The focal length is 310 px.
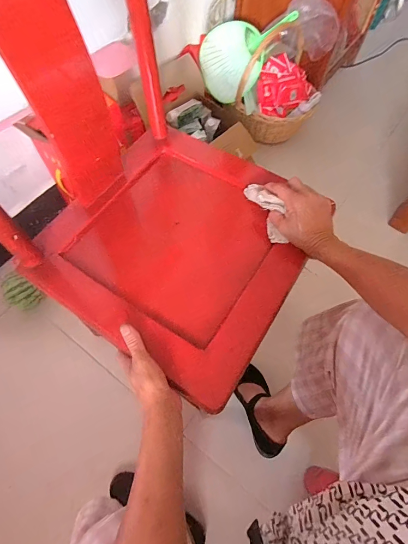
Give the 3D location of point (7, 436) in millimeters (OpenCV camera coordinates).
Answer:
(-494, 413, 786)

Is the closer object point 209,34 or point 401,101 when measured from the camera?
point 209,34

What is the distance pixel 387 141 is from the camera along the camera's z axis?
1.375m

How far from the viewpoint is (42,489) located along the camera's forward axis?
79.4 centimetres

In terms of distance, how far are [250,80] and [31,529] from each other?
145.3 centimetres

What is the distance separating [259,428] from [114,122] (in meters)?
0.856

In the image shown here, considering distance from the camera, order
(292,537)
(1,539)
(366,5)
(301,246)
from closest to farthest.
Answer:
(292,537) < (301,246) < (1,539) < (366,5)

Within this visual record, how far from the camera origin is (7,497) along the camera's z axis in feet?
2.446

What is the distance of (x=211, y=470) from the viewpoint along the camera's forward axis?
0.755 m

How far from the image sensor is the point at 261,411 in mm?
709

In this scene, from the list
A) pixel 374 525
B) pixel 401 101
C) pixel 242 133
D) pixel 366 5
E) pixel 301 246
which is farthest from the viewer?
pixel 401 101

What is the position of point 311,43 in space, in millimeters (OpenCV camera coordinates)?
(375, -799, 1096)

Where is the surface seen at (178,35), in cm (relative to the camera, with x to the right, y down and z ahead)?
(-8.7, -80.8, 106.9)

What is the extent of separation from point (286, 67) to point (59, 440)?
1.412 meters

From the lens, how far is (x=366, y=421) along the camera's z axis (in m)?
0.440

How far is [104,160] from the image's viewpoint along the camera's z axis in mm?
529

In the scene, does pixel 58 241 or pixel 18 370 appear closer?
pixel 58 241

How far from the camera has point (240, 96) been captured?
43.79 inches

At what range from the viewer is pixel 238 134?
3.695 ft

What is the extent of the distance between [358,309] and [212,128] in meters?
0.886

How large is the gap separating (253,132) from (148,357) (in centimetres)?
100.0

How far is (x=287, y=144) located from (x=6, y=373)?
1175 millimetres

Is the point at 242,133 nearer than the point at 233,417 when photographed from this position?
No
